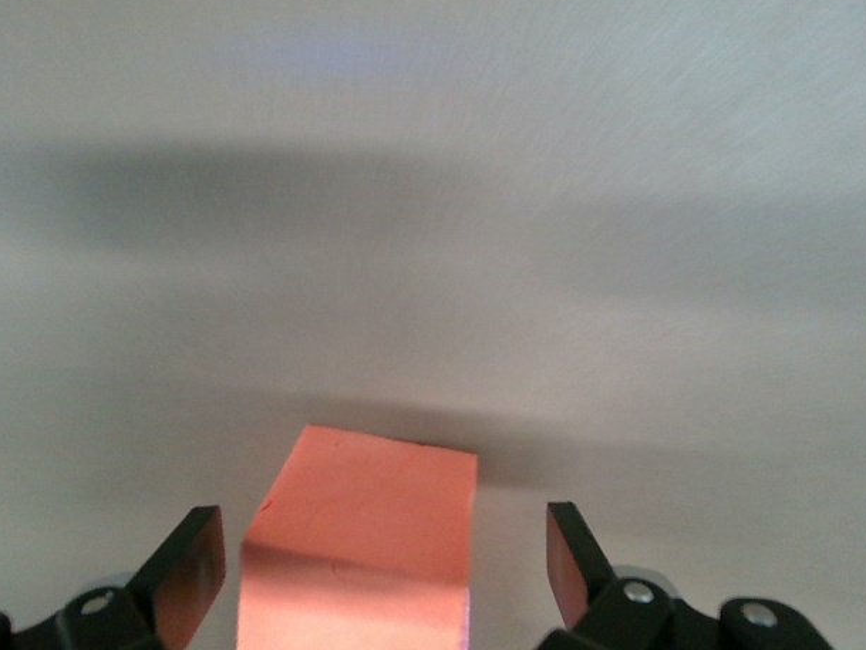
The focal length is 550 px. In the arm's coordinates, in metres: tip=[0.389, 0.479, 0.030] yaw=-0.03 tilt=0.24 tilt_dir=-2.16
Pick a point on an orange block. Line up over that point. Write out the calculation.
Orange block: pixel (364, 538)
Going straight down, the gripper lands at: (386, 511)
Offset right in the image ≈ -0.002 m
Offset up in the image ≈ 0.007 m, ignoring height (the point only appears below the landing spot because of the viewpoint)
Image right, in the arm's axes = (cos(yaw), sin(yaw)) = (cos(-0.03), sin(-0.03)) = (1.000, -0.030)
Image up, in the arm's axes = (-sin(yaw), cos(yaw)) = (0.030, 1.000)
Move = offset right × image right + offset up × image up = -0.002 × (1.000, -0.030) + 0.007 × (0.030, 1.000) = (-0.002, 0.007) m
Goal = tip + move = (0.389, 0.479) + (-0.002, 0.007) = (0.387, 0.486) m
Length of the move = √((-0.002)² + 0.007²) = 0.007 m
Lined up before the move (within 0.02 m)? 0.007 < 0.02, so yes
